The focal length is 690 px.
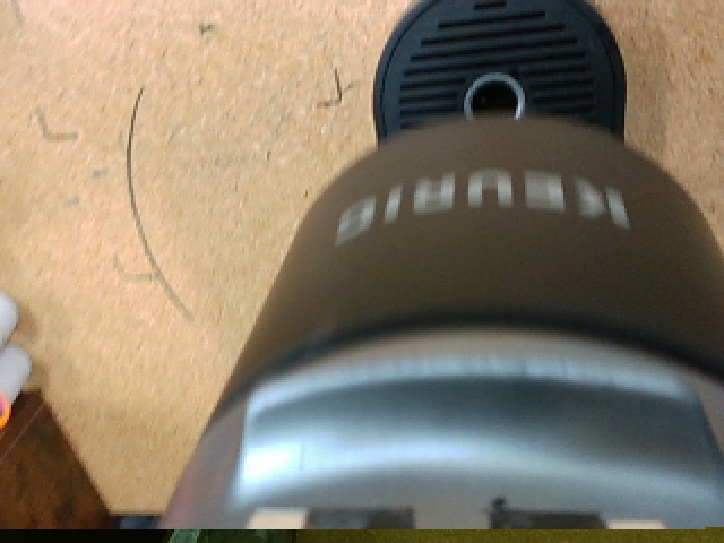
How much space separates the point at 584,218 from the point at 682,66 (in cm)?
25.9

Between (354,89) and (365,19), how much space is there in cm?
3.6

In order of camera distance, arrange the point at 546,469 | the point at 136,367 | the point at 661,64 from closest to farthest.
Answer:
the point at 546,469
the point at 661,64
the point at 136,367

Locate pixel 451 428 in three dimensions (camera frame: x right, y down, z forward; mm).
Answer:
(9, 18, 78)

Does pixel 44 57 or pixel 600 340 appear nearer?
pixel 600 340

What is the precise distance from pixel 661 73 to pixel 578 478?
0.32 m

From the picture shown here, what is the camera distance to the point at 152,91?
0.39m

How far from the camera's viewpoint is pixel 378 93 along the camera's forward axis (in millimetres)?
338

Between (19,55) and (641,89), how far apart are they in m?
0.34

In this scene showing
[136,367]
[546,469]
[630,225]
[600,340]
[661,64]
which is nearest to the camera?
[546,469]

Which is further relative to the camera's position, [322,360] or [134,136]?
[134,136]

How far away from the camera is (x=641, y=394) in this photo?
8.0 centimetres

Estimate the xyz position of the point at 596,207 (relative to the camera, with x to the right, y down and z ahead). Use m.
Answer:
(0.041, -0.012, 0.129)

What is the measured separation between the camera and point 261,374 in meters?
0.11

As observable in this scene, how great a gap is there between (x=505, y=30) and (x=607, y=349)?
0.25 m

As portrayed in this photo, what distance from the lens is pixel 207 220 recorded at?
16.86 inches

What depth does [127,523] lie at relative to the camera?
604 millimetres

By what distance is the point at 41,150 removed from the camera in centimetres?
41.9

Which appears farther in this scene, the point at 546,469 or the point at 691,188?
the point at 691,188

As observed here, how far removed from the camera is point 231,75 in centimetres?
37.6

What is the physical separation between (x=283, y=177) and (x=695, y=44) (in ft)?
0.74

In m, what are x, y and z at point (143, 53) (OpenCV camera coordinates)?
(-0.124, -0.117, 0.377)

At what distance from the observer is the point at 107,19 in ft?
1.22
